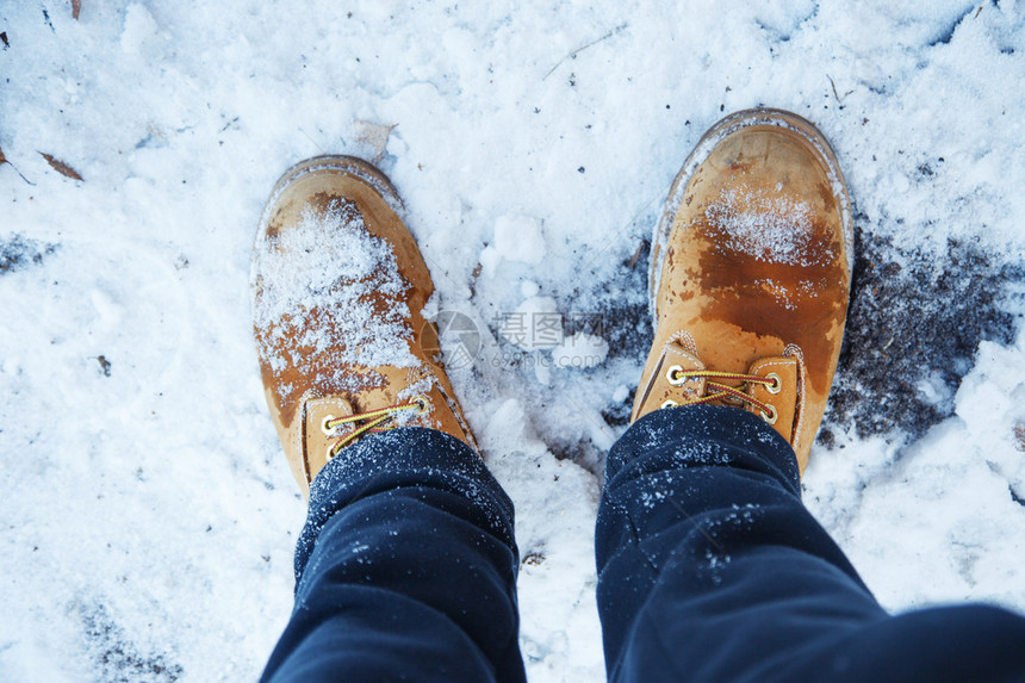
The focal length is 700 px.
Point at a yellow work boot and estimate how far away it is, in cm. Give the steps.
Location: (753, 274)
Edges: (739, 407), (768, 110)
Apparent span = √((768 - 739)² + (407 - 110)²) = 298 px
True span ≈ 17.0 cm
Depth = focal length × true span / apparent span = 700 × 17.0 / 298 = 39.9 cm
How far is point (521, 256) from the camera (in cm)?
42.0
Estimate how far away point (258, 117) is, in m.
0.418
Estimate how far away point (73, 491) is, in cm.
45.5
